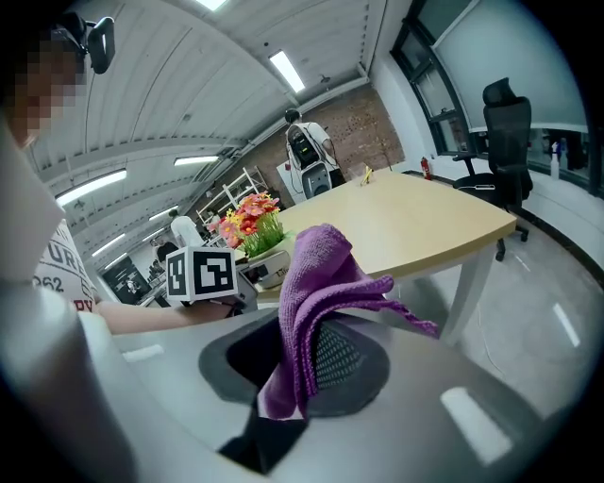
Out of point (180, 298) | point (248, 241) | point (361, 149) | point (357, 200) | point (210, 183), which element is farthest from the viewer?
point (210, 183)

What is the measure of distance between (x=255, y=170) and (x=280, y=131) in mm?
1476

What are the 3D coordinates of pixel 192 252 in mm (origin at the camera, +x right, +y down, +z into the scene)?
(-131, 16, 154)

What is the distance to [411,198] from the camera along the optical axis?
0.362 m

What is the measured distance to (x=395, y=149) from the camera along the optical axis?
2984mm

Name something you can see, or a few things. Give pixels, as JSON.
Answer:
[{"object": "purple fuzzy cloth", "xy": [317, 284]}, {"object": "black office chair", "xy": [506, 113]}]

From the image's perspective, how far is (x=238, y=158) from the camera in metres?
4.263

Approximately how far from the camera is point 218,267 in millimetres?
177

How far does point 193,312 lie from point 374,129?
4580 mm

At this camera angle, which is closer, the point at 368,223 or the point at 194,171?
the point at 368,223

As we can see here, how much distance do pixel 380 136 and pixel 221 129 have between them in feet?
13.230

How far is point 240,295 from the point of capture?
19.7 centimetres

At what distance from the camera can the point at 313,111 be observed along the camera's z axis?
3109 mm

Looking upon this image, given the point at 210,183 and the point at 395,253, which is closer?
the point at 395,253

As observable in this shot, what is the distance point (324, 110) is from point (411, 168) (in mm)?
2800

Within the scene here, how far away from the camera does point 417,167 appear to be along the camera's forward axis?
264.7 cm

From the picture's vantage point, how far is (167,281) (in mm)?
163

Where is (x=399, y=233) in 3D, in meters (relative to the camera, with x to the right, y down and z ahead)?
(0.220, -0.013, 0.270)
